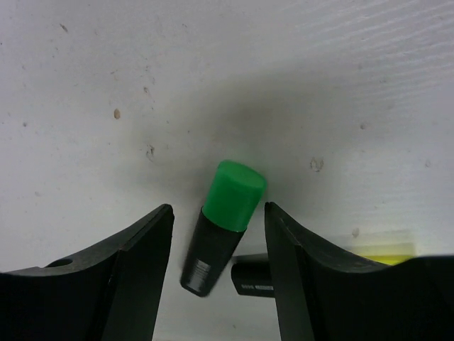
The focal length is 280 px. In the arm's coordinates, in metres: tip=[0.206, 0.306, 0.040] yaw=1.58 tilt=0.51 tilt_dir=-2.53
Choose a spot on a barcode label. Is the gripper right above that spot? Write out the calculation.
Barcode label: pixel (201, 270)
Spot straight below the gripper: (218, 208)
Gap right in the image: about -0.008 m
Gap up in the image: about -0.038 m
Image right, in the arm's axes = (cos(yaw), sin(yaw)) = (cos(1.58), sin(1.58)) = (-0.009, 1.000)
Image up, in the arm's axes = (-sin(yaw), cos(yaw)) = (-1.000, -0.009)
Move = gap right * image right + gap up * image up = -0.008 * (-0.009, 1.000) + (-0.038) * (-1.000, -0.009) = (0.038, -0.008) m
Target = tip + move = (0.206, 0.306) + (0.038, -0.008) = (0.244, 0.298) m
Distance to move = sqrt(0.038^2 + (-0.008)^2) = 0.039 m
Lined up (within 0.02 m)? 0.039 >= 0.02, so no
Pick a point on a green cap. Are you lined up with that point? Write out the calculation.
Green cap: pixel (237, 190)
Spot straight below the gripper: (218, 208)
Gap right in the image: about 0.012 m
Gap up in the image: about 0.018 m
Image right, in the arm's axes = (cos(yaw), sin(yaw)) = (cos(1.58), sin(1.58)) = (-0.009, 1.000)
Image up, in the arm's axes = (-sin(yaw), cos(yaw)) = (-1.000, -0.009)
Move = gap right * image right + gap up * image up = 0.012 * (-0.009, 1.000) + 0.018 * (-1.000, -0.009) = (-0.018, 0.012) m
Target = tip + move = (0.206, 0.306) + (-0.018, 0.012) = (0.188, 0.318) m
Distance to move = sqrt((-0.018)^2 + 0.012^2) = 0.022 m
Lined up (within 0.02 m)? 0.022 >= 0.02, so no
